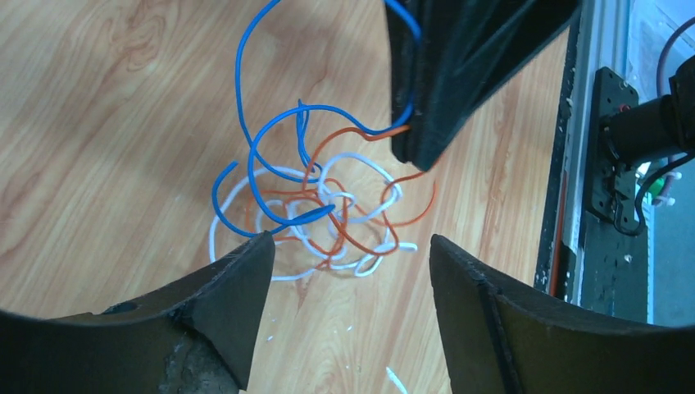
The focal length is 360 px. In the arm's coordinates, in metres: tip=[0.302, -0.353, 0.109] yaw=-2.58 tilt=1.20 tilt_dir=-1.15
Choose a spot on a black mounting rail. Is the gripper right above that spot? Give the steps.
Black mounting rail: at (607, 164)
Spot straight below the gripper: (298, 265)
Gap right in the picture: about 0.341 m
Gap up in the picture: about 0.128 m
Picture right, in the arm's axes = (cos(yaw), sin(yaw)) = (cos(-2.58), sin(-2.58)) = (-0.846, -0.533)
Picture up, in the arm's axes = (-sin(yaw), cos(yaw)) = (0.533, -0.846)
Move = gap right * picture right + gap up * picture up = 0.341 * (-0.846, -0.533) + 0.128 * (0.533, -0.846) = (-0.220, -0.290) m
Goal = tip + move = (0.302, -0.353) + (-0.220, -0.290) = (0.082, -0.643) m
Length of the move = sqrt((-0.220)^2 + (-0.290)^2) = 0.364 m
Lined up (within 0.02 m)? 0.364 >= 0.02, so no
